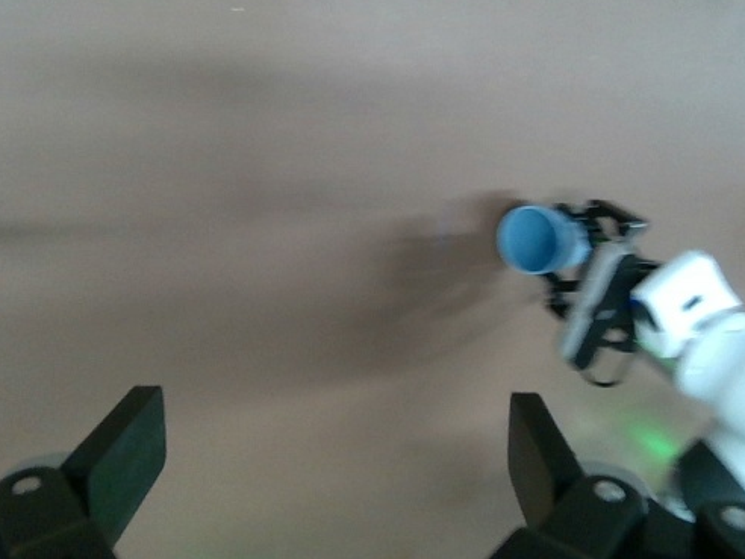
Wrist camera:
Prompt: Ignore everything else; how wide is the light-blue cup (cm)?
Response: Best guess: 9.8cm.

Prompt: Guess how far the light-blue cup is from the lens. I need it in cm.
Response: Estimated at 65.3cm.

